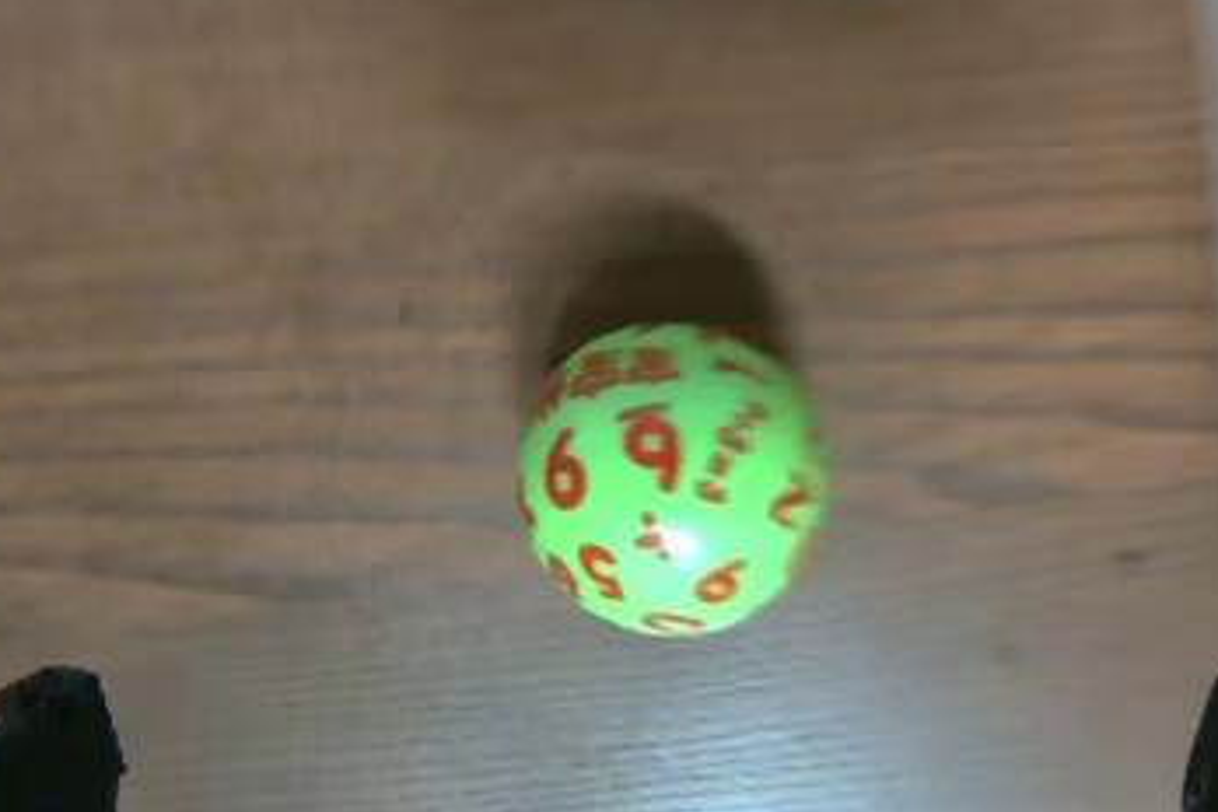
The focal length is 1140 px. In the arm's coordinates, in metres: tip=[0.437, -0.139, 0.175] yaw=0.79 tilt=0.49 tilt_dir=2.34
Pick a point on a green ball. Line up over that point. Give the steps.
Green ball: at (673, 463)
Spot straight below the gripper: (620, 527)
Gap right in the picture ~ 0.011 m
Gap up in the picture ~ 0.012 m
Picture right, in the arm's axes = (cos(yaw), sin(yaw)) = (cos(0.79), sin(0.79)) = (0.704, 0.710)
Picture up, in the arm's axes = (-sin(yaw), cos(yaw)) = (-0.710, 0.704)
Move = gap right * picture right + gap up * picture up = 0.011 * (0.704, 0.710) + 0.012 * (-0.710, 0.704) = (-0.001, 0.016) m
Goal = tip + move = (0.437, -0.139) + (-0.001, 0.016) = (0.436, -0.123) m
Length of the move = sqrt((-0.001)**2 + 0.016**2) = 0.016 m
Lined up before moving (within 0.02 m)? 0.016 < 0.02, so yes
